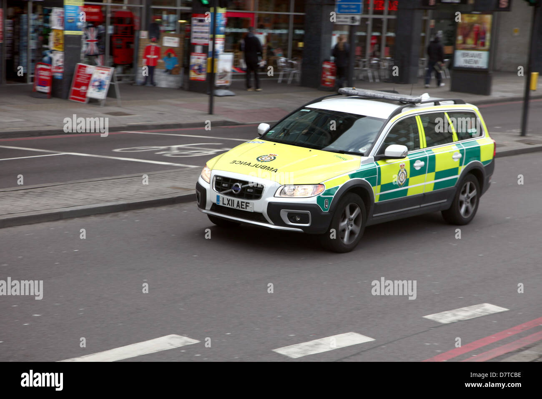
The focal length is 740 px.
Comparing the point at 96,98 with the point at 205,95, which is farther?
the point at 205,95

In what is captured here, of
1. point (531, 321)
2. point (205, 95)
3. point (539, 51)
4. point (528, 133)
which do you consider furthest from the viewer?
point (539, 51)

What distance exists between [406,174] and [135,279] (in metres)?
3.70

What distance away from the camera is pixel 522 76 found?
38562 millimetres

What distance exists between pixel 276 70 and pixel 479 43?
867 cm

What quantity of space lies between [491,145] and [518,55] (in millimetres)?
32912

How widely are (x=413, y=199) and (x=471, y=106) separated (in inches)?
83.1

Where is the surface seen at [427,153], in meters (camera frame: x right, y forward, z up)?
(2.00, 9.42, 0.59)

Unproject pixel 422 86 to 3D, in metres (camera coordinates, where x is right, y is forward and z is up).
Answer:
(6.38, 30.97, 4.75)

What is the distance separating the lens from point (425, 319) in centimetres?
658

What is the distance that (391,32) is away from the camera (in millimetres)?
35281

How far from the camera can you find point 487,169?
10492 millimetres

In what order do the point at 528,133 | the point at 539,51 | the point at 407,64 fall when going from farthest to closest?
the point at 539,51
the point at 407,64
the point at 528,133

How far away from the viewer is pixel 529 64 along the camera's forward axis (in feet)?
60.8

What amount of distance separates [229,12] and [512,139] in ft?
48.2

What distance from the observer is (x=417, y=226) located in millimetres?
10219

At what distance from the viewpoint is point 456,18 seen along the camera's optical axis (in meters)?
28.0

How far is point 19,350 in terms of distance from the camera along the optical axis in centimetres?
541

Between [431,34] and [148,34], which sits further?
[431,34]

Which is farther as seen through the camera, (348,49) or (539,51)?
(539,51)

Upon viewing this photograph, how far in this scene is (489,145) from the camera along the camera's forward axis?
1055 centimetres

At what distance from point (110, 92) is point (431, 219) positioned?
42.5ft

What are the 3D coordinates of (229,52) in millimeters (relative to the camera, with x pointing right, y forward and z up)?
(-1579, 27812, 5523)
